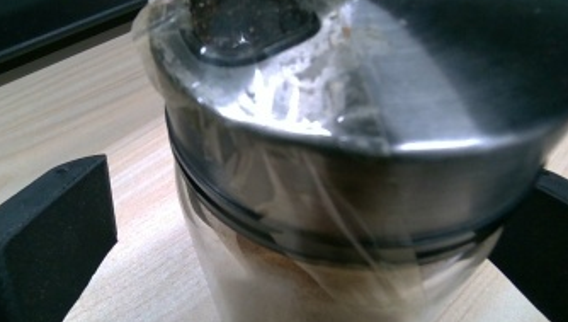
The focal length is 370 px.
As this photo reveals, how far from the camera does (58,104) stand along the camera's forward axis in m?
0.21

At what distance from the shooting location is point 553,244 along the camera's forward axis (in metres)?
0.08

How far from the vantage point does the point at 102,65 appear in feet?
0.78

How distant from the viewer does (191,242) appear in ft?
0.52

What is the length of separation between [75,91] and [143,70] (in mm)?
43

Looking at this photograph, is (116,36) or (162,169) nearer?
(162,169)

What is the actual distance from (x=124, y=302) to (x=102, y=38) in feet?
0.66

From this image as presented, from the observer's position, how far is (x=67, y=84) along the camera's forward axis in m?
0.23

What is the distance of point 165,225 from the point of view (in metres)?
0.16

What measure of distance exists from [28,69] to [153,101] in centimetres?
10.3

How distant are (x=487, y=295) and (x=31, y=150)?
22.6 centimetres

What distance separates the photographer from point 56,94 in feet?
0.72

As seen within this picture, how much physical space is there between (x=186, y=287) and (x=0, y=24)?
249 millimetres

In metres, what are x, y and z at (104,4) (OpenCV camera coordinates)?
(-0.139, -0.121, 0.271)

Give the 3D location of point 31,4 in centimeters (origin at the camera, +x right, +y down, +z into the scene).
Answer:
(-19.8, -12.3, 27.1)

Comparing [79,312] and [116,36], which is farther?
[116,36]

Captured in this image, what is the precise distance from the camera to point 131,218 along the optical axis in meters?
0.17

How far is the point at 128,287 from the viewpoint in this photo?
0.475 ft

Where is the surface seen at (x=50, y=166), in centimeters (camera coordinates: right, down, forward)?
(-12.1, 0.3, 18.2)

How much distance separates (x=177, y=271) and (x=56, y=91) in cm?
15.0
